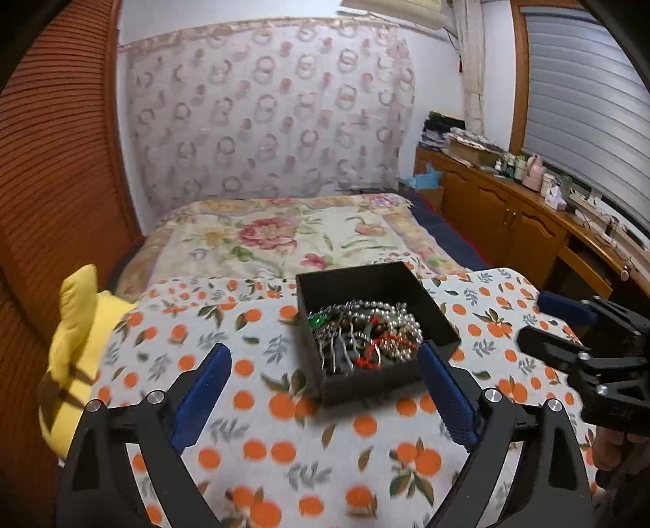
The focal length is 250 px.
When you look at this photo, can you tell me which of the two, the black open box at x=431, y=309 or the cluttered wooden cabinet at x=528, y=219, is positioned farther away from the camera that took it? cluttered wooden cabinet
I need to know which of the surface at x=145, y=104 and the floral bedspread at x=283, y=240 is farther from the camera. surface at x=145, y=104
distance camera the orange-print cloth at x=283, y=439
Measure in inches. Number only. 7.0
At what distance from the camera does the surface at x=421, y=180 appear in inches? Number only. 65.8
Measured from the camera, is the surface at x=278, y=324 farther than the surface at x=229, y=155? No
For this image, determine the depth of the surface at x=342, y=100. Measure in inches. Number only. 62.2
